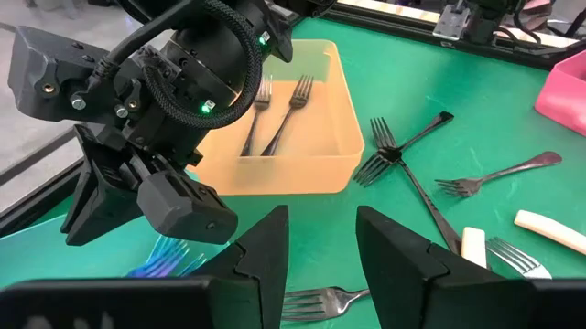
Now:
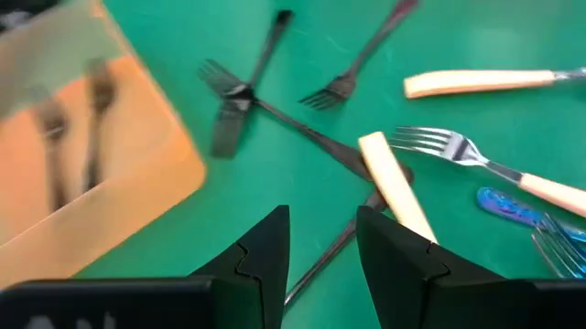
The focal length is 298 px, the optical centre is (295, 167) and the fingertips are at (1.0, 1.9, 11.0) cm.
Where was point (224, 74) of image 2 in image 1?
[387, 133]
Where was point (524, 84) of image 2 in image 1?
out of view
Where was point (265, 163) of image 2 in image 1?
[386, 202]
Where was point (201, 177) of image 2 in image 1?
[343, 187]
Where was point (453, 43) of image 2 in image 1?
[573, 205]
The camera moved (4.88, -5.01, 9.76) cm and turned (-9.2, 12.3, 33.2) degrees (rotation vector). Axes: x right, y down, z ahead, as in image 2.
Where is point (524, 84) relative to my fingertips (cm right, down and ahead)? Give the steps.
Match in image 1: out of view, so can't triangulate
Depth ≈ 23.4 cm
Right of the camera ≈ 18.2 cm
Down from the camera ≈ -6.6 cm
From the fingertips = (right, down, depth) − fingertips = (18.2, -6.6, 23.4) − (1.0, 1.9, 11.0) = (17.2, -8.5, 12.4) cm
Between the fingers? no
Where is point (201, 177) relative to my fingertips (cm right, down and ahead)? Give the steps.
Match in image 1: (343, 187)
Lens distortion: small
Without the rotation = (343, 187) rotated by (9.2, -12.3, -33.2) degrees = (272, 130)
Shift in x = 272 − 201 = 71 px
Pixels from centre = 272 − 295 = -23 px
Depth = (focal length × move right − pixels from centre × move ahead) / shift = (298 × 4.88 − (-23) × 9.76) / 71 = (1454.24 − (-224.48)) / 71 = 1678.72 / 71 = 23.6 cm
Right of the camera = (x − centre x) × depth / focal length = (201 − 295) × 23.6 / 298 = -7.4 cm
Down from the camera = (y − centre y) × depth / focal length = (177 − 167) × 23.6 / 298 = 0.8 cm
From the fingertips = (right, down, depth) − fingertips = (-7.4, 0.8, 23.6) − (1.0, 1.9, 11.0) = (-8.4, -1.1, 12.6) cm
Between the fingers? no
